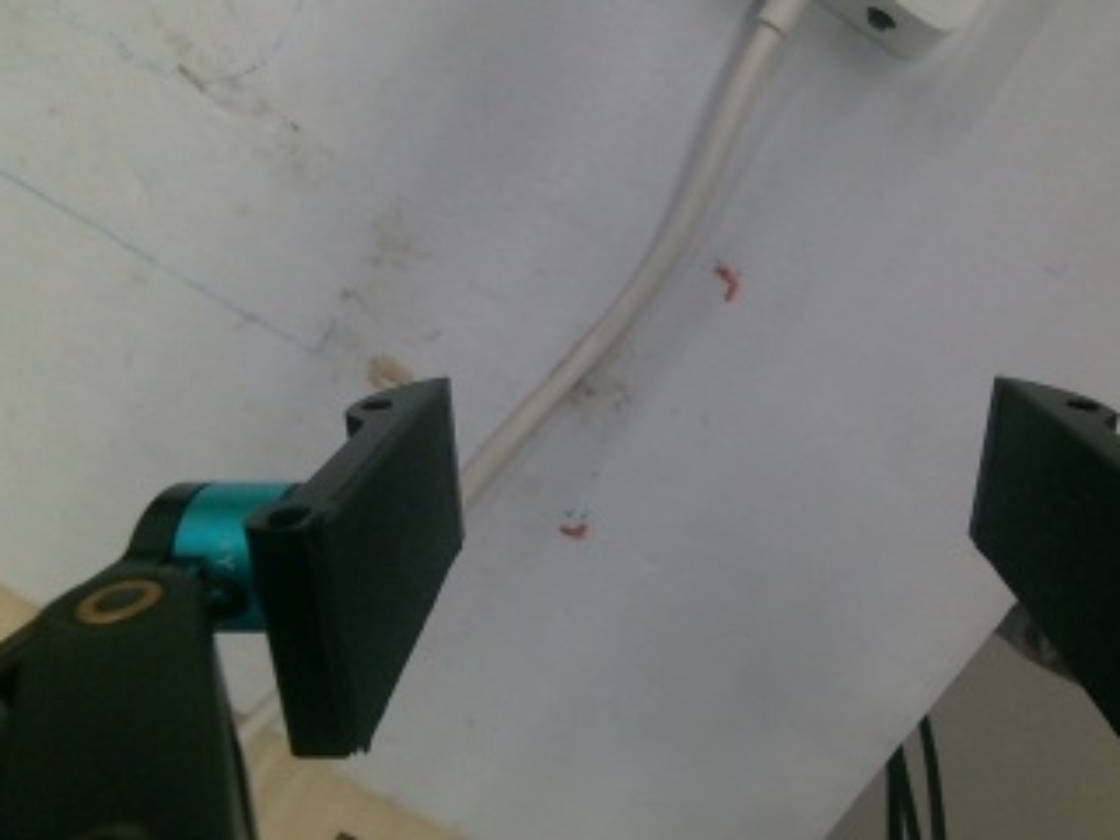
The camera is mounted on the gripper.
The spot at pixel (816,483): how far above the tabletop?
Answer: about 0.0 centimetres
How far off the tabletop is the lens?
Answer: about 24.1 centimetres
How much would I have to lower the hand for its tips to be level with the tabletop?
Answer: about 13.1 centimetres
